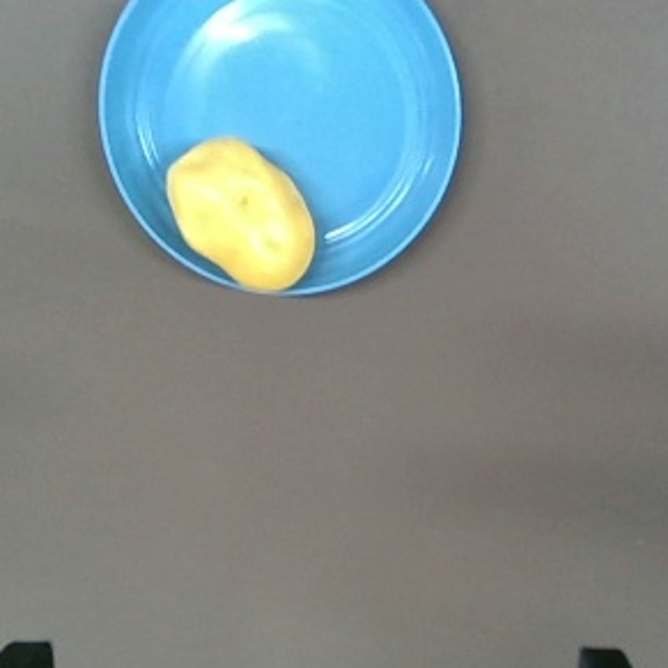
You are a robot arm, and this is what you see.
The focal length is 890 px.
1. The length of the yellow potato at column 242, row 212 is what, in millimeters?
Approximately 88 mm.
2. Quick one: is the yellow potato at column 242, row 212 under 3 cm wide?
no
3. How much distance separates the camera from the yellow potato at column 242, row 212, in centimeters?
Roughly 47.4 cm from the viewpoint.
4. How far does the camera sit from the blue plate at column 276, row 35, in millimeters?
Roughly 494 mm.
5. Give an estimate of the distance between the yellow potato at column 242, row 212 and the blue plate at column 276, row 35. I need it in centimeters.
It comes to 10.5 cm.
